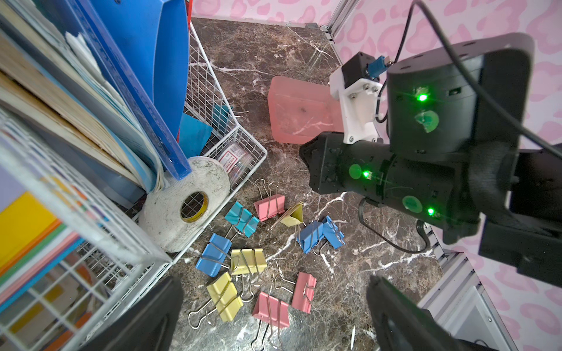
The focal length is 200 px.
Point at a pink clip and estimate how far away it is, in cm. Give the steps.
Location: (270, 307)
Opposite edges: (256, 303), (288, 318)
Apparent size = √((288 - 256)² + (318 - 303)²) = 35 px
True size ≈ 5.5 cm
Distance = focal length · true size / apparent size = 200 · 5.5 / 35 = 31.4 cm
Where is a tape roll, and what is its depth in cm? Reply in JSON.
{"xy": [172, 225], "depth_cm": 22.8}
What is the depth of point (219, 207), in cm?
27.1
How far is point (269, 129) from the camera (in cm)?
41.0
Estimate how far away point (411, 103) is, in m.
0.122
